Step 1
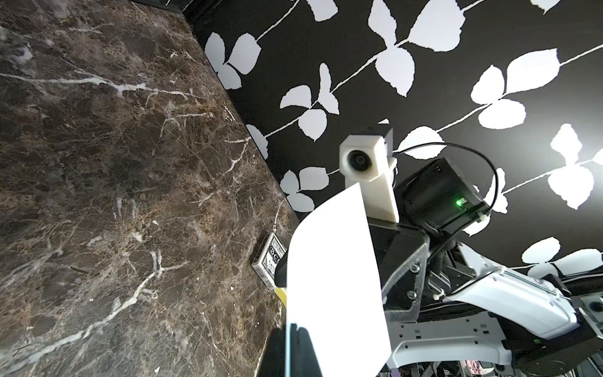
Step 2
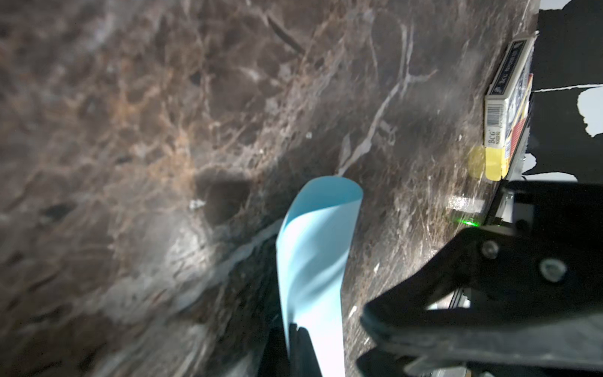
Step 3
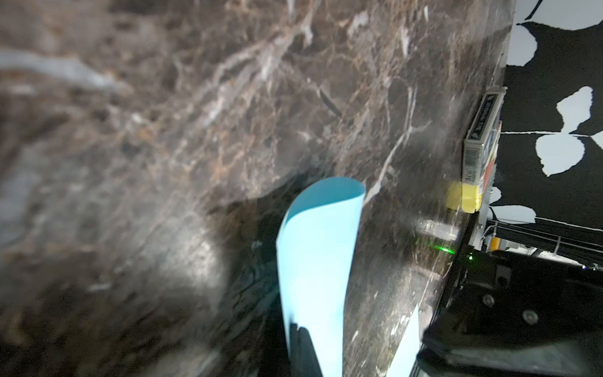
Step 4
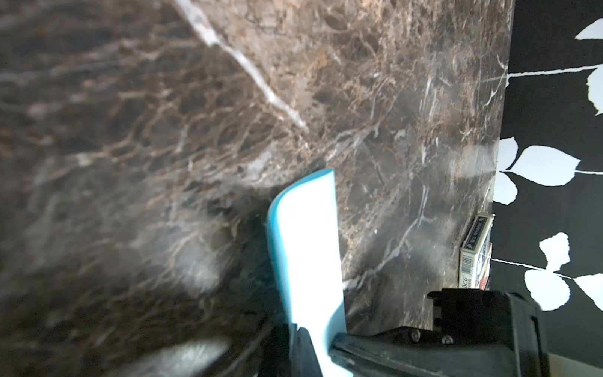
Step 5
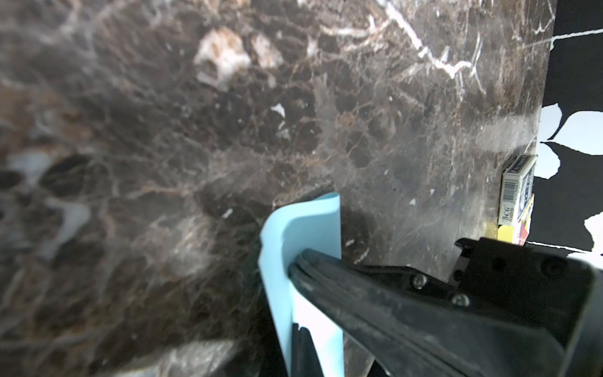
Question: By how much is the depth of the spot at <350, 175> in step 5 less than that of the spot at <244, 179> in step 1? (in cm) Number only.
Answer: 44.6

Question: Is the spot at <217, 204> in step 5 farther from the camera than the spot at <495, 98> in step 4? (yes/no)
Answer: no

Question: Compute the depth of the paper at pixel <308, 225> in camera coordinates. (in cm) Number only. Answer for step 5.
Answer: 9.7

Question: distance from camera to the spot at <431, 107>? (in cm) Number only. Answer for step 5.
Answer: 16.2

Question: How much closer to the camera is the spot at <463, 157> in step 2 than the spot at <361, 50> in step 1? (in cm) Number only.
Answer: 34.7

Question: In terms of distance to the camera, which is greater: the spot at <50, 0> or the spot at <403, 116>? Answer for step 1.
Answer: spot at <403, 116>

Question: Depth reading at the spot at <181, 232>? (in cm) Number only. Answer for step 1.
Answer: 36.6

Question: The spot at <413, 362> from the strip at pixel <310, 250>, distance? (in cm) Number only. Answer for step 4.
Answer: 6.3

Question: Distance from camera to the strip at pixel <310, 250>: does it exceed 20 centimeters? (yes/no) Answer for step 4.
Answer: no

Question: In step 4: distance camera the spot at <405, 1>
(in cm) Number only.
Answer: 14.4

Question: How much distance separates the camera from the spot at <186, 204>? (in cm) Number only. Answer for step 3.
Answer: 6.0

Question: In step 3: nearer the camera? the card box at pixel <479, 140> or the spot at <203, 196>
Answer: spot at <203, 196>

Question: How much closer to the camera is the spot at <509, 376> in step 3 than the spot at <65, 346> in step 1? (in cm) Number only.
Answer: 11.2

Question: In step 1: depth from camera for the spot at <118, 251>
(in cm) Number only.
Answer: 28.3

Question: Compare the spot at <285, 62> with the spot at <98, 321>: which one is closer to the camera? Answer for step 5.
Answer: spot at <98, 321>

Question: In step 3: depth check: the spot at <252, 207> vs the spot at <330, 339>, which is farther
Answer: spot at <330, 339>

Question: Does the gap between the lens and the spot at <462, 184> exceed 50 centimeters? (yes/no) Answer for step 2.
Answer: no

